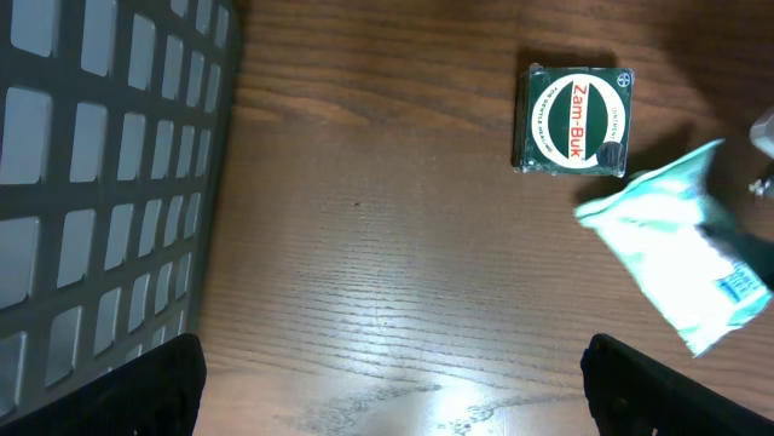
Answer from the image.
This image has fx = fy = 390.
Give the distance from the end effector fingertips to the green Zam-Buk tin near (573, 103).
Options: 45.2 cm | 30.3 cm | 67.4 cm | 20.4 cm
=> 20.4 cm
How far does the hand have to reach forward to get level with the pale green wipes pack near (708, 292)?
Options: 12.3 cm | 25.1 cm
=> 12.3 cm
My fingers vs the pale green wipes pack: how far apart, left to right?
Options: 19.5 cm to the right | 19.5 cm to the left
=> 19.5 cm to the right
